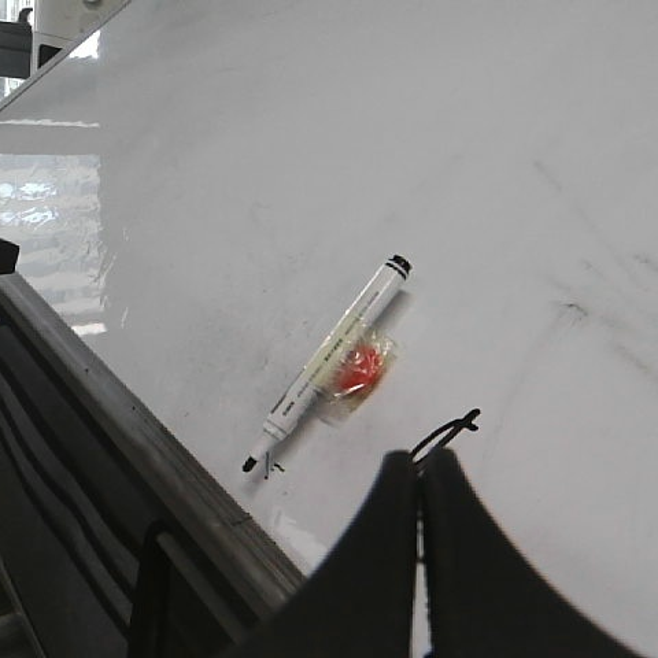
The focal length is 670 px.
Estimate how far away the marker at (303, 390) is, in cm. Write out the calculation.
Real size ≈ 14.9 cm
Edges: (244, 469), (403, 259)
Size in the image = √((403 − 244)² + (469 − 259)²) = 263 px
Distance = focal length × real size ÷ size in the image = 670 × 14.9 ÷ 263 = 38.0 cm
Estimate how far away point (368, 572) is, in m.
0.075
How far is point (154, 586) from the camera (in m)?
0.416
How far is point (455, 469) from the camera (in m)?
0.101
